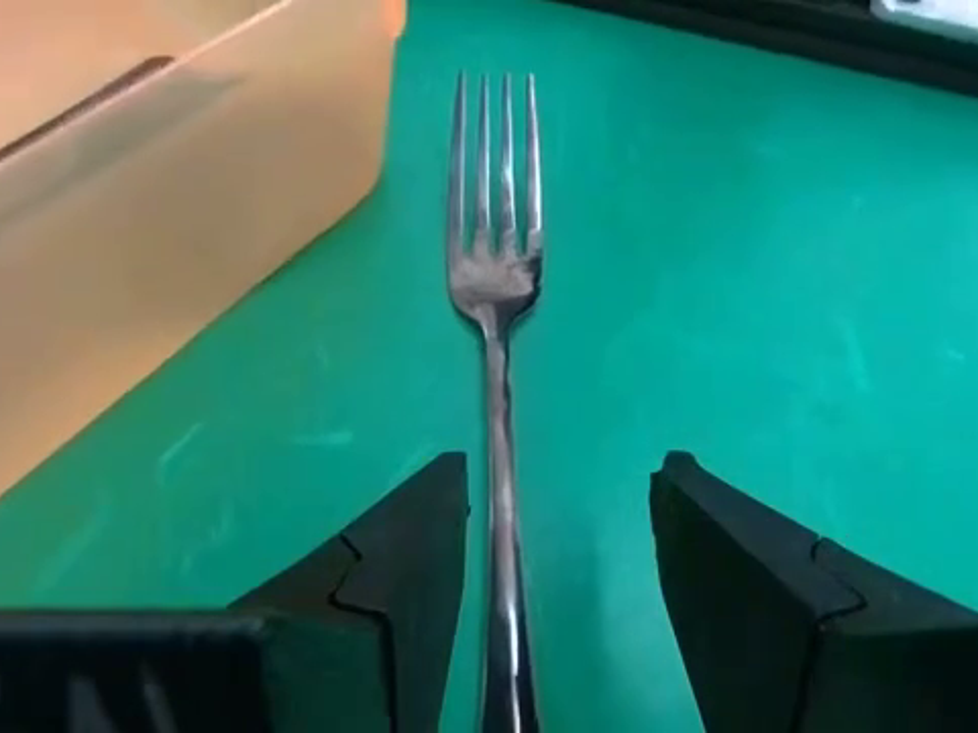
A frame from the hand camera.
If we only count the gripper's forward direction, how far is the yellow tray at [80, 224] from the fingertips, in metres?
0.020 m from the fingertips.

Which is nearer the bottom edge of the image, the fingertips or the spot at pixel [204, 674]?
The spot at pixel [204, 674] is closer to the bottom edge than the fingertips.

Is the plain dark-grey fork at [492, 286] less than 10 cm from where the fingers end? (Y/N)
Y.

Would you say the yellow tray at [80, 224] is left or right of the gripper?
It's left for the yellow tray at [80, 224].

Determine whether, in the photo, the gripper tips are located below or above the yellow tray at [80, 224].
The gripper tips appear below the yellow tray at [80, 224] in the photo.

